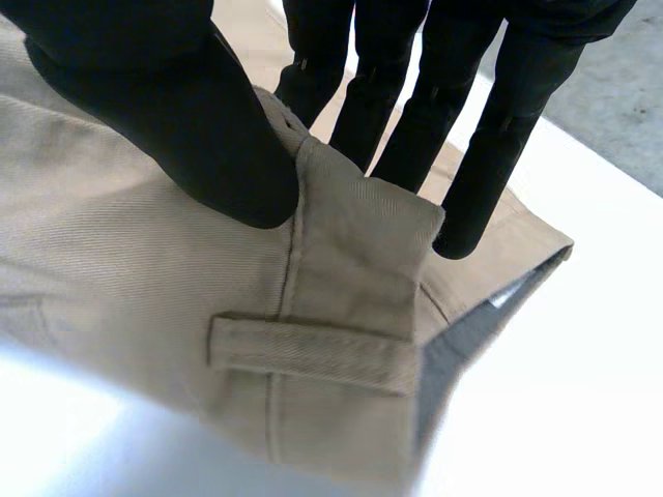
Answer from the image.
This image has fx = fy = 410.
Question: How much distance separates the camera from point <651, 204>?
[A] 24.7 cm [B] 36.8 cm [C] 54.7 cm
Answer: [C]

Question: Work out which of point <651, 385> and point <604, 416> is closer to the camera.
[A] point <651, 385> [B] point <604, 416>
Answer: [B]

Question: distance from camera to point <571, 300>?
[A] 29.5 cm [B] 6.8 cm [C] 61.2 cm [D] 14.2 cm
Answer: [A]

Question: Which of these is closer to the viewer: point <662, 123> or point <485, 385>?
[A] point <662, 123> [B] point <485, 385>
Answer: [B]

